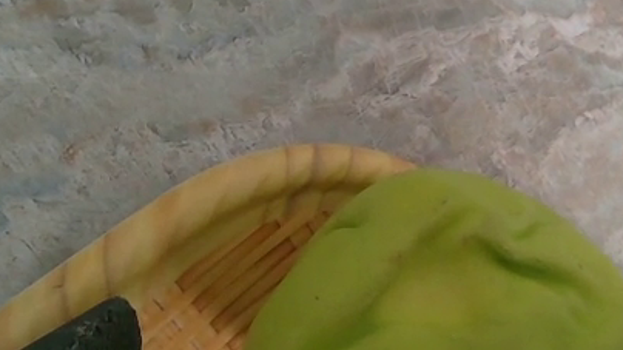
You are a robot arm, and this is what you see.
depth of the yellow-green fruit near x=449, y=343
[A] 85 mm
[B] 54 mm
A
The gripper needs to line up with the yellow-green fruit near x=449, y=343; what side-to-side move does that take in mm?
6 mm right
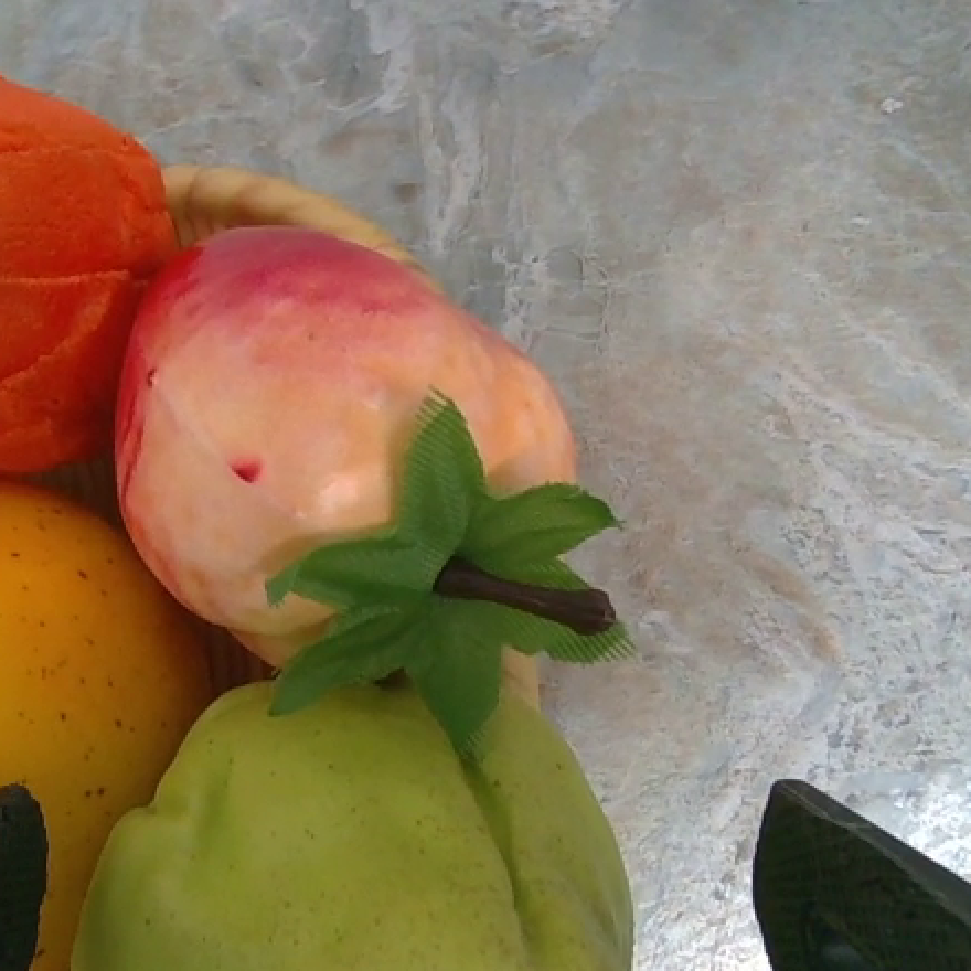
depth of the yellow-green fruit near x=329, y=888
[A] 171 mm
[B] 87 mm
B
The gripper needs to line up with the yellow-green fruit near x=329, y=888; what side-to-side move does that take in mm?
7 mm left
